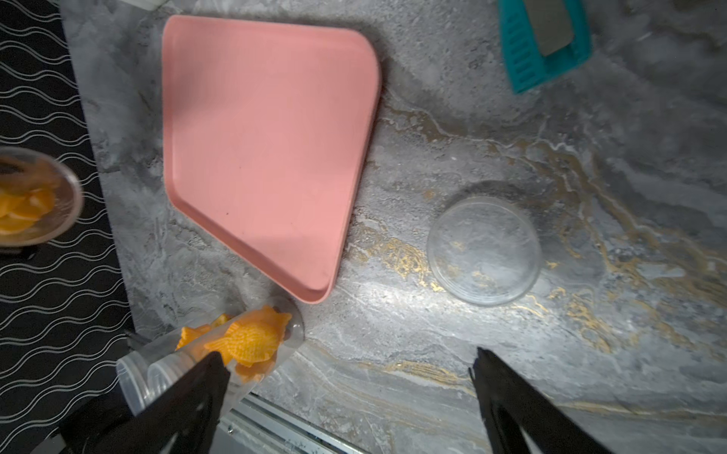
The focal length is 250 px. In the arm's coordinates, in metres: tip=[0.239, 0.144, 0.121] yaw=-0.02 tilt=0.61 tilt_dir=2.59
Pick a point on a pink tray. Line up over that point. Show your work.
Pink tray: pixel (271, 90)
Spot straight below the gripper: (432, 272)
Gap right in the picture: about -0.160 m
Gap up in the picture: about 0.141 m
Picture right, in the arm's axes = (cos(yaw), sin(yaw)) = (cos(-0.02), sin(-0.02)) = (1.000, -0.020)
Picture up, in the arm's axes = (-sin(yaw), cos(yaw)) = (0.020, 1.000)
Move = gap right * picture right + gap up * picture up = -0.160 * (1.000, -0.020) + 0.141 * (0.020, 1.000) = (-0.157, 0.144) m
Goal = tip + move = (0.239, 0.144) + (-0.157, 0.144) = (0.082, 0.288) m
Distance to move = sqrt((-0.157)^2 + 0.144^2) = 0.213 m
Lined up already (within 0.02 m)? 0.213 >= 0.02, so no
